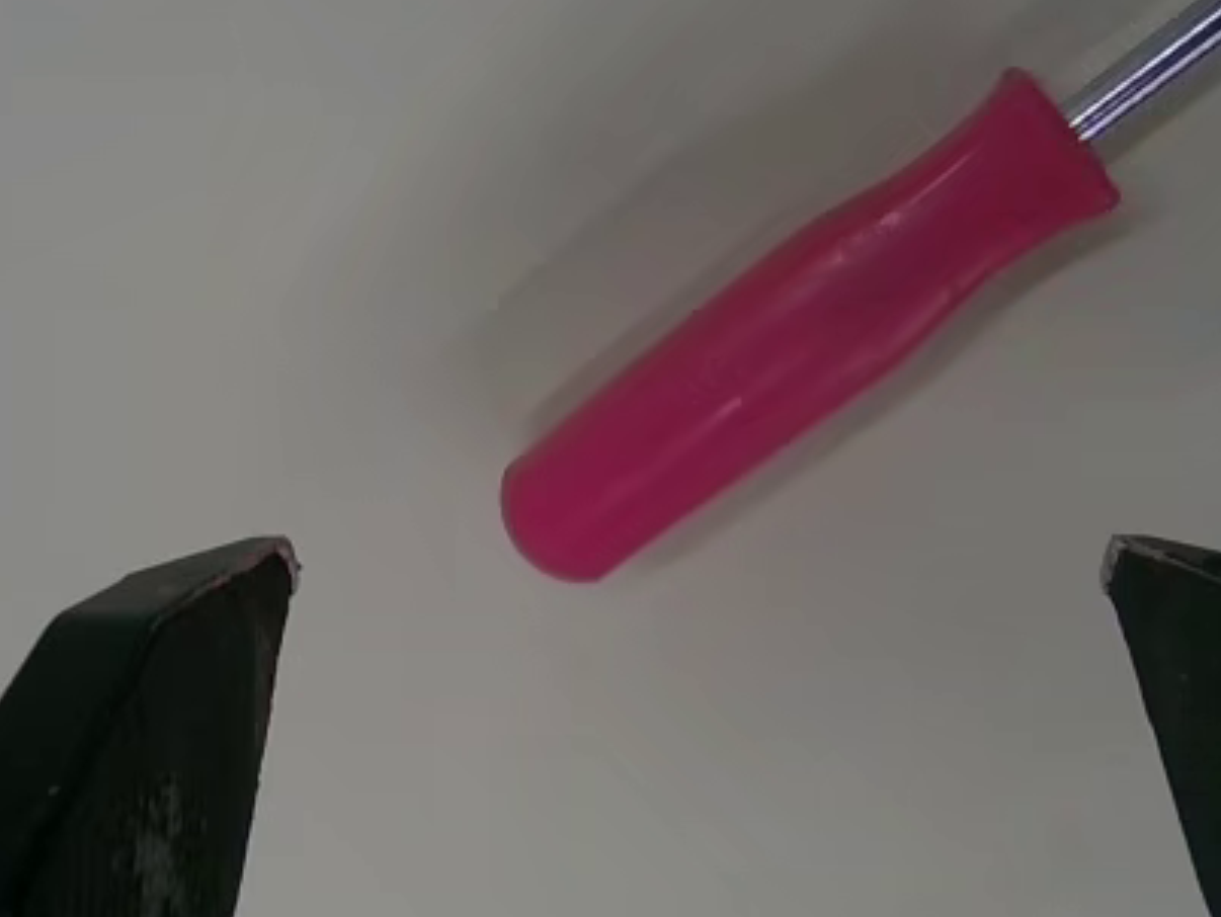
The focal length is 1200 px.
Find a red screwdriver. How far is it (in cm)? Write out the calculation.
Pixel: (848, 296)
Edge pixels: (1001, 82), (1098, 214)
Span in the image = √((1098 - 1001)² + (214 - 82)²) = 164 px
Actual span ≈ 1.8 cm
Depth = focal length × actual span / span in the image = 1200 × 1.8 / 164 = 13.2 cm
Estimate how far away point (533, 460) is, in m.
0.158
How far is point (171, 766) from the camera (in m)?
0.072
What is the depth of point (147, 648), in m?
0.070
